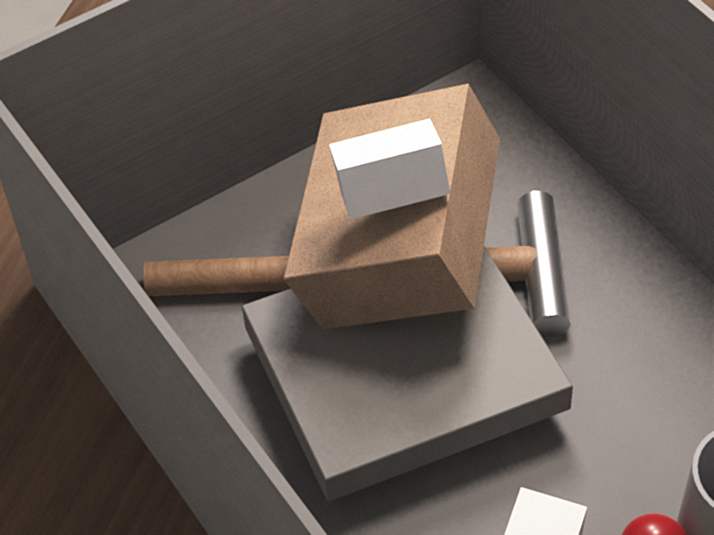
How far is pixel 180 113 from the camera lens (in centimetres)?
110.3

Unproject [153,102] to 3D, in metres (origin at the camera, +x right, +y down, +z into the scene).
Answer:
(-0.138, -0.112, 1.078)

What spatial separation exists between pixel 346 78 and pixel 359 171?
0.763 feet

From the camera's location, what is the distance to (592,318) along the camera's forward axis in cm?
110.7

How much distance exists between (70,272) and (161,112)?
15.4 cm

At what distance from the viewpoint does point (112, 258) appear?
0.876 metres

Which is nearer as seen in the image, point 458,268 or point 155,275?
point 458,268

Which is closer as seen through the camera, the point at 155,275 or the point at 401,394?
the point at 401,394

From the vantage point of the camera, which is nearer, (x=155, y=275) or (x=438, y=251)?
(x=438, y=251)

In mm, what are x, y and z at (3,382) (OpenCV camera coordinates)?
(-243, 79, 1094)

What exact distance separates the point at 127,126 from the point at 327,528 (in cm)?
30.4

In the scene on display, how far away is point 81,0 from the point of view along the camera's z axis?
4.348 feet

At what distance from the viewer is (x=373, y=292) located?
3.318 feet

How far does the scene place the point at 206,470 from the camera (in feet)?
3.016

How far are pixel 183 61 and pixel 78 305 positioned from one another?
180 mm

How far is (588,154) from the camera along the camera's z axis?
1.187 m

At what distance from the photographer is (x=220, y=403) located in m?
0.816

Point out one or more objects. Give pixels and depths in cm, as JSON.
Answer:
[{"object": "block", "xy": [390, 168], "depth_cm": 96.9}]
